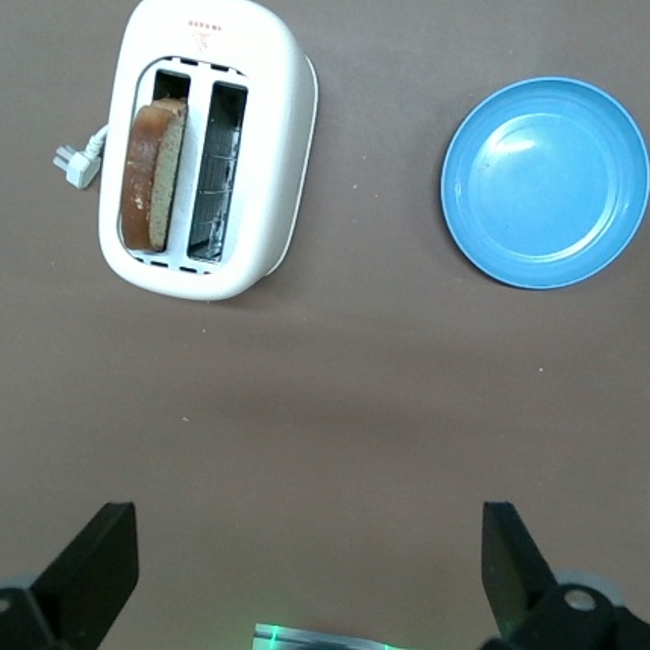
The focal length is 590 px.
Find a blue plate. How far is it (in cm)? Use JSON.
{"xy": [547, 164], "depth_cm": 56.4}
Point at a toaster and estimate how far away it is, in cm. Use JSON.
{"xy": [208, 50], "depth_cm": 40.5}
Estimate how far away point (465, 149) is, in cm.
55.7
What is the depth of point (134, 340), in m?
0.61
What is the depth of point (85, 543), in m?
0.13
